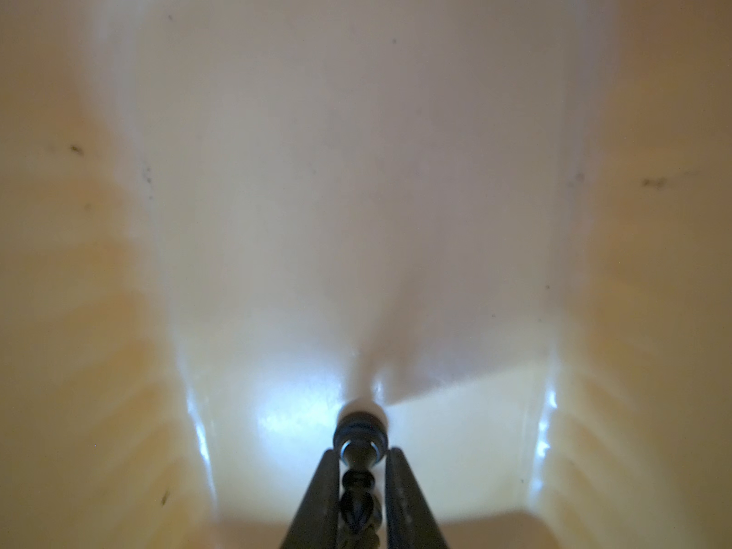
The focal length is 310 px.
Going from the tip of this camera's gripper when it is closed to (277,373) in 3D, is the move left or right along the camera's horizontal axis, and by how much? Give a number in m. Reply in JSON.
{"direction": "left", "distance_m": 0.029}

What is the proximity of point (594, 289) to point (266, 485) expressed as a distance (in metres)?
0.13

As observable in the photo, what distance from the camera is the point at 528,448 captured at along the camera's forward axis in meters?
0.11

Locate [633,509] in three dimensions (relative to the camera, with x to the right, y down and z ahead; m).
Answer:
(0.073, 0.060, 0.082)

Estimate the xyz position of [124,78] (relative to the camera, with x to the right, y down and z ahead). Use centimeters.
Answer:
(-6.7, -5.1, 8.7)

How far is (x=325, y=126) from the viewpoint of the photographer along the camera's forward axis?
0.293 ft

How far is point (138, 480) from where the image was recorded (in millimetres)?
95

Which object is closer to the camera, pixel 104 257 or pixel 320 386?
pixel 104 257

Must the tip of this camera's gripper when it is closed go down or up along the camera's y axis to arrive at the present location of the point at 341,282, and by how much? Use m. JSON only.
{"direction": "up", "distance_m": 0.052}

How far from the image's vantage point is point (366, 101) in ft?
0.29

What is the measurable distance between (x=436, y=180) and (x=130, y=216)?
9.3 cm

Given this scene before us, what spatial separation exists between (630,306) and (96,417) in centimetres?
14.8

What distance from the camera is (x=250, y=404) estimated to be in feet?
0.36

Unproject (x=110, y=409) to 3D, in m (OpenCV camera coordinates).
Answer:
(-0.075, 0.037, 0.087)

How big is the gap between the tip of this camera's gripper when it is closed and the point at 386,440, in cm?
1.9

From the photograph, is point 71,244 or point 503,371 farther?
point 503,371

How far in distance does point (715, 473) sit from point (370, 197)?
3.87 inches

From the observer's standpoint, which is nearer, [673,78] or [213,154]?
[673,78]

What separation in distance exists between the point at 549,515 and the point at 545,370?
0.187 feet

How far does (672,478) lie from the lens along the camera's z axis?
0.235ft

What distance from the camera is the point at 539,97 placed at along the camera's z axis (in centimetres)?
8.6

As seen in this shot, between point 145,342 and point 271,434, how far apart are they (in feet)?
0.17

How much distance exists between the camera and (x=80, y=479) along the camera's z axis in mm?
78

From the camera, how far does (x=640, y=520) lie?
0.08m

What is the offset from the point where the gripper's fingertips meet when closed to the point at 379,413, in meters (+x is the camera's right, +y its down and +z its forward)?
(0.007, -0.007, 0.019)
